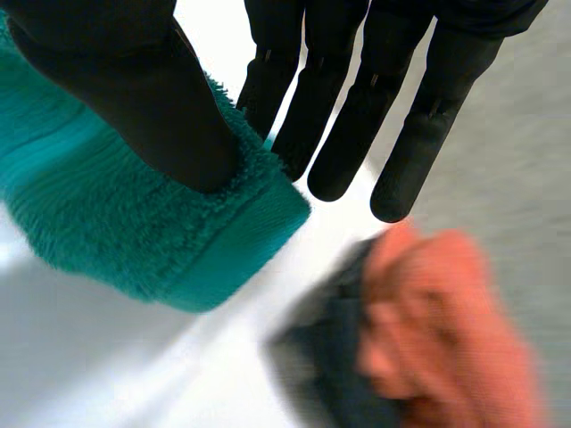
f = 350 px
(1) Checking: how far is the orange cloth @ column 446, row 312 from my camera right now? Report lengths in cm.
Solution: 21.5
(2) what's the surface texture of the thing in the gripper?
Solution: It has a fuzzy, terry-like pile with a smoother band near the edge.
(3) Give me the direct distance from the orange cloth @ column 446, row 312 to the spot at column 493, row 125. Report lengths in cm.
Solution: 42.8
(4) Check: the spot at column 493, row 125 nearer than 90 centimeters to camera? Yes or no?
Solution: Yes.
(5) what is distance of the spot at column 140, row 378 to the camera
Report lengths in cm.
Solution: 21.0
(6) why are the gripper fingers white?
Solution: They aren't, they're black.
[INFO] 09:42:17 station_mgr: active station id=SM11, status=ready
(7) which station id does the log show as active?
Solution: SM11
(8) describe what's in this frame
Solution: A black robotic hand holds a teal cloth over a white surface, with blurry orange and dark fabric-like items at the lower right.
